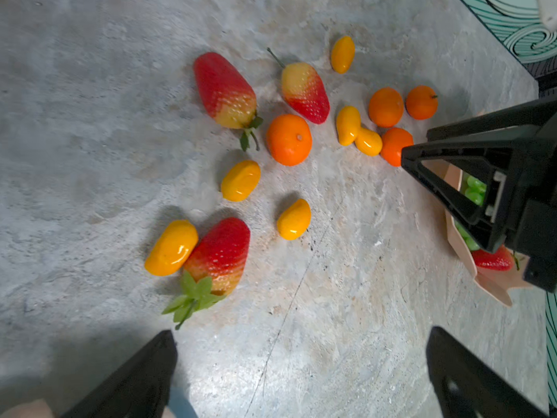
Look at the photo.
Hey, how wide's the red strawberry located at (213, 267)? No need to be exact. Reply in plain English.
To grasp the red strawberry located at (213, 267), the gripper must open about 4 cm.

